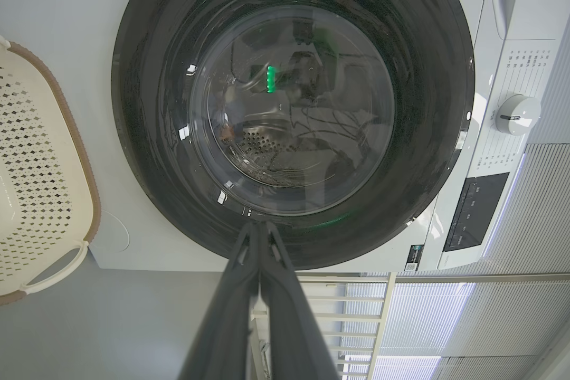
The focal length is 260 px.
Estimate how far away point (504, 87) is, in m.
0.310
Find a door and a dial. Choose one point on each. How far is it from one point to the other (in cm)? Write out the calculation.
Door: at (430, 131), depth ≈ 30.7 cm
Dial: at (516, 114), depth ≈ 31.2 cm
Offset in the image plane ≈ 12.3 cm
Depth offset = 31.2 - 30.7 = 0.5 cm
Total distance = sqrt(offset in the image plane^2 + depth offset^2) = sqrt(12.3^2 + 0.5^2) = 12.3 cm
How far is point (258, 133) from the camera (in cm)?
39.0
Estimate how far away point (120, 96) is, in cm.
32.6
